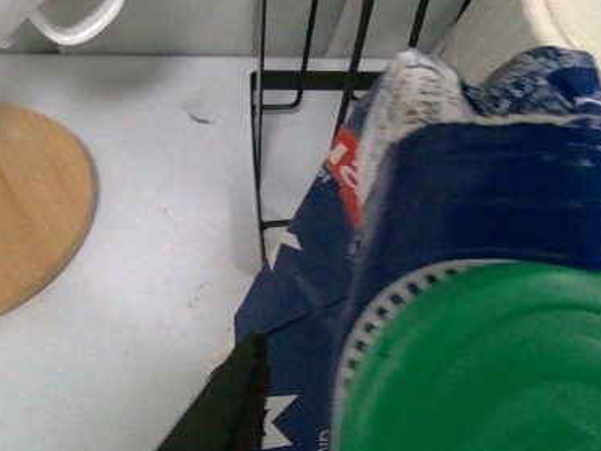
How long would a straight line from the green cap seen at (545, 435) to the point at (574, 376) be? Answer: 0.006 m
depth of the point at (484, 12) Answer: 0.185 m
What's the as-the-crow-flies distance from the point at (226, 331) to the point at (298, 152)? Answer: 0.105 m
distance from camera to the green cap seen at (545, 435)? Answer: 0.055 m
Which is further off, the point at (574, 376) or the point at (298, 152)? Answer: the point at (298, 152)
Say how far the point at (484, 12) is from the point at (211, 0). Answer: 0.175 m
